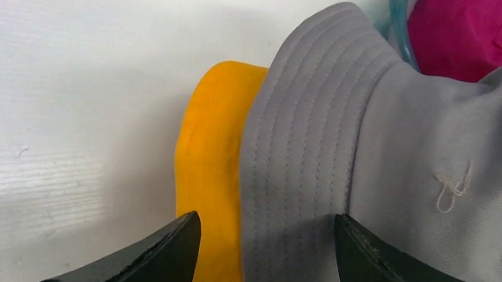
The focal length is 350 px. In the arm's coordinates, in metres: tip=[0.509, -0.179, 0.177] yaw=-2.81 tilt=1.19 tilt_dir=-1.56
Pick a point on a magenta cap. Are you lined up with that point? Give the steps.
Magenta cap: pixel (476, 21)
Spot straight below the gripper: (268, 219)
Gap right in the picture ~ 0.295 m
Gap up in the picture ~ 0.237 m
Picture right, in the arm's axes = (cos(yaw), sin(yaw)) = (cos(-2.81), sin(-2.81)) = (-0.946, -0.326)
Picture up, in the arm's axes = (-sin(yaw), cos(yaw)) = (0.326, -0.946)
Move = gap right * picture right + gap up * picture up = 0.295 * (-0.946, -0.326) + 0.237 * (0.326, -0.946) = (-0.202, -0.320) m
Goal = tip + move = (0.509, -0.179) + (-0.202, -0.320) = (0.307, -0.499) m
Length of the move = sqrt((-0.202)**2 + (-0.320)**2) = 0.378 m
Lined up (within 0.02 m)? 0.378 >= 0.02, so no
